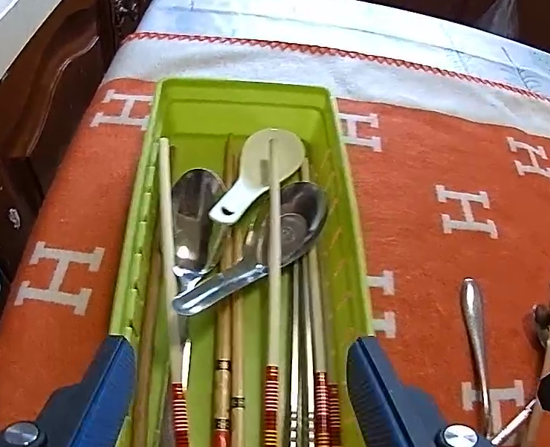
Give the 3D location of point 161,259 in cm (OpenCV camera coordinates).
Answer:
(-6.2, 2.0, 24.5)

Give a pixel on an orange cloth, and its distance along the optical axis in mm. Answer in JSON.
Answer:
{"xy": [461, 144], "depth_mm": 360}

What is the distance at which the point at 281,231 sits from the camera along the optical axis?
0.26 metres

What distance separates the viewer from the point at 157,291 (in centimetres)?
24.0

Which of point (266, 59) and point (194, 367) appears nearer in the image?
point (194, 367)

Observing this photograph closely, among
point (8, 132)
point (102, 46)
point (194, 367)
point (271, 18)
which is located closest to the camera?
point (194, 367)

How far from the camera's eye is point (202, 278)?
24.5cm

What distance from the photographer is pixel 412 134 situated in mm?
356

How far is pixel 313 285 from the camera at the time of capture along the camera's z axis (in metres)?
0.25

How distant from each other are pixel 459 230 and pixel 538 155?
15.0cm

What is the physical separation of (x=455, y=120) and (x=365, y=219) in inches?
6.20

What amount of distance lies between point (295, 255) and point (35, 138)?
271 millimetres

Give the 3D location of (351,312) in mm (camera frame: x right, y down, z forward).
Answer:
(38, 43, 220)

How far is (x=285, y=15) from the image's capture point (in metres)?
0.46

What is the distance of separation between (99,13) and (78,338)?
419mm

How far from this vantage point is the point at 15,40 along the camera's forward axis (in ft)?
0.86

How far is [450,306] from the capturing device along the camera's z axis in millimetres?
267

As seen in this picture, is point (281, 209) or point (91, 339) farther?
point (281, 209)
